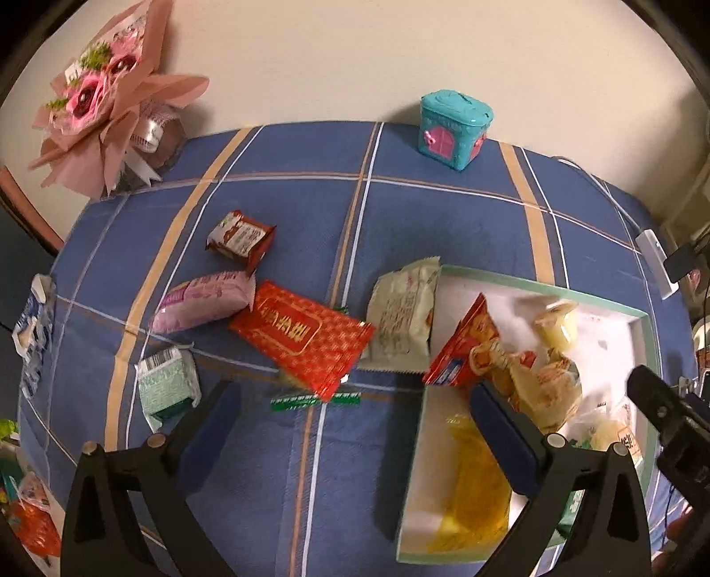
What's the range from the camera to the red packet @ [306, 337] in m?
Somewhere near 0.192 m.

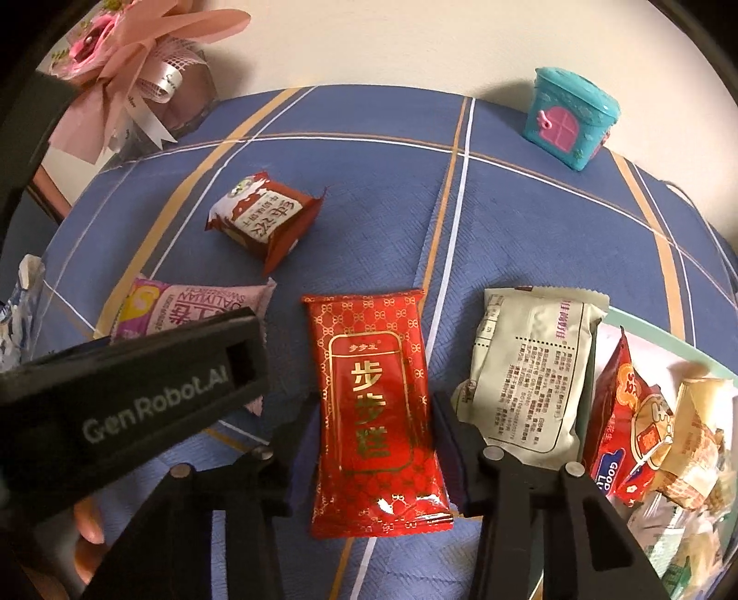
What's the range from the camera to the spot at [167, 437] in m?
Somewhere near 0.042 m.

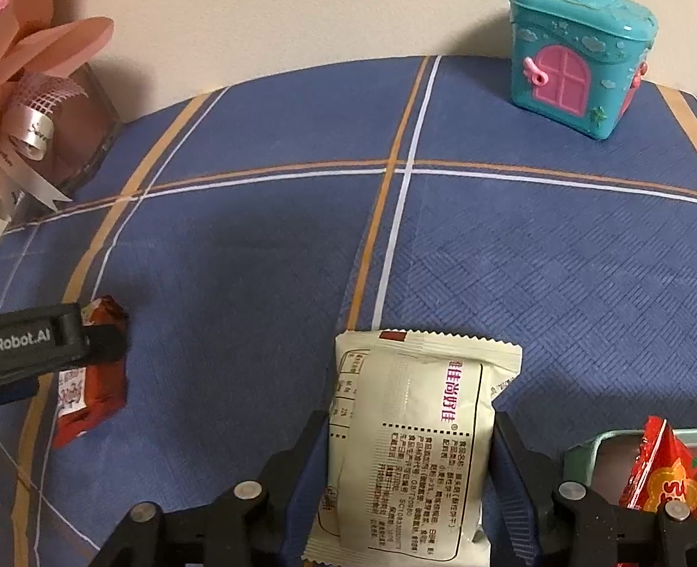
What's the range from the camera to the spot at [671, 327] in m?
Somewhere near 0.110 m.

